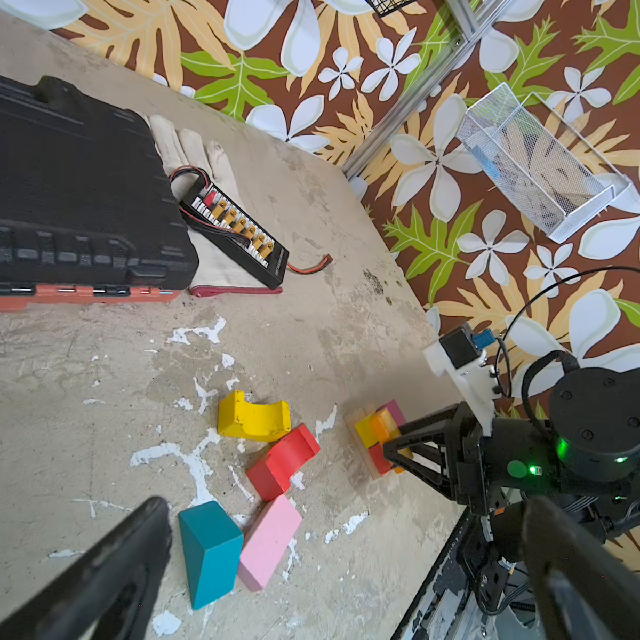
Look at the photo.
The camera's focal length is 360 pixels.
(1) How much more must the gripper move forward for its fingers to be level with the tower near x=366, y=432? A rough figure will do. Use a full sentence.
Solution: To be level with the tower near x=366, y=432, the gripper must still advance 0.25 m.
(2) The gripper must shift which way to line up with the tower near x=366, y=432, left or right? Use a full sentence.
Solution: The tower near x=366, y=432 is positioned to the gripper's right.
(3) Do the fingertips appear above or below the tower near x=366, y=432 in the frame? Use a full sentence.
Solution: The fingertips appear below the tower near x=366, y=432 in the frame.
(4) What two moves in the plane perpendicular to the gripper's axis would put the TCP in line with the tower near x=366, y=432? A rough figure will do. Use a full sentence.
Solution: To center the tower near x=366, y=432 on the tool axis, the gripper moves 0.03 m to the right and 0.21 m down.
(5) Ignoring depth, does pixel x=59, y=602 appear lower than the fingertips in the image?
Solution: Yes.
